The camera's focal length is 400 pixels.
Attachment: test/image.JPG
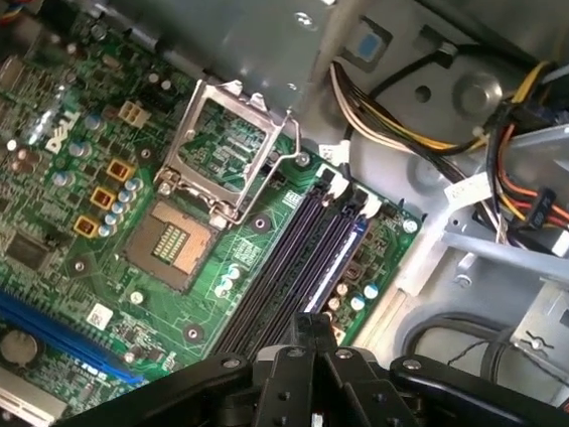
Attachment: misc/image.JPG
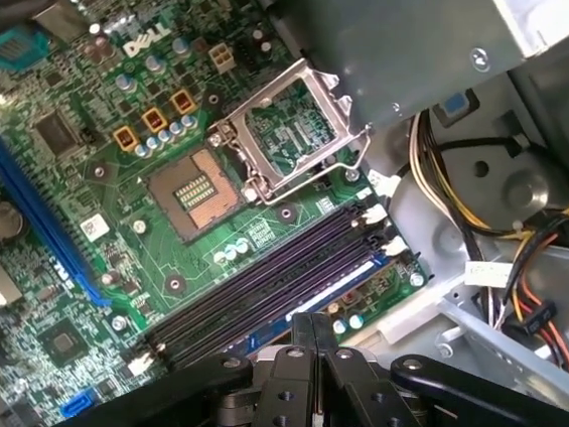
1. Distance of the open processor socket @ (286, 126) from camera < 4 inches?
Nope.
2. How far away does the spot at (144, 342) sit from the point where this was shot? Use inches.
8.3 inches from the camera.
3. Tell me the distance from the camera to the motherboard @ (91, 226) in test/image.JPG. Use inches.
8.7 inches.
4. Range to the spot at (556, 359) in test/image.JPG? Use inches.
7.5 inches, roughly.
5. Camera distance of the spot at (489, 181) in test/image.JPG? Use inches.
7.5 inches, roughly.
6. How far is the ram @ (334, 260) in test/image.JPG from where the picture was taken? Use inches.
It's about 8.7 inches away.
